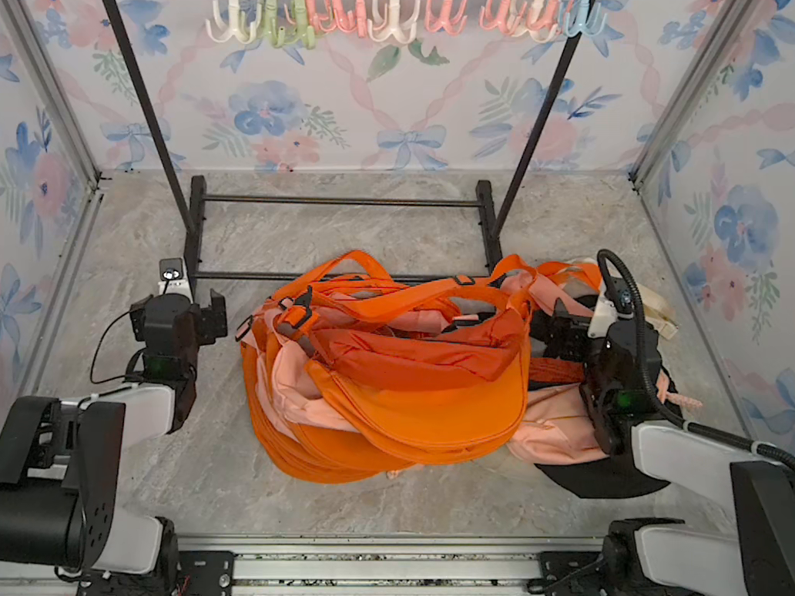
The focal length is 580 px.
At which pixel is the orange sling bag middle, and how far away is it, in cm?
(298, 457), 83.2 cm
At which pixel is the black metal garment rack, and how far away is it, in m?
(232, 230), 1.139 m
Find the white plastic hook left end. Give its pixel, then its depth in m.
(240, 25), 0.735 m
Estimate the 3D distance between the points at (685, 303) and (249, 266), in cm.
82.8
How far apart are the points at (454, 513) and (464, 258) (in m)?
0.459
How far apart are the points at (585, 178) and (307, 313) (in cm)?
73.0
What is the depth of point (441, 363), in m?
0.716
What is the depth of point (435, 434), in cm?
67.9
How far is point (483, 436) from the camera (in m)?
0.678
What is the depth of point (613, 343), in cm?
69.6
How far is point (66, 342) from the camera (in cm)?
99.6
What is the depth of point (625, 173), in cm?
126.7
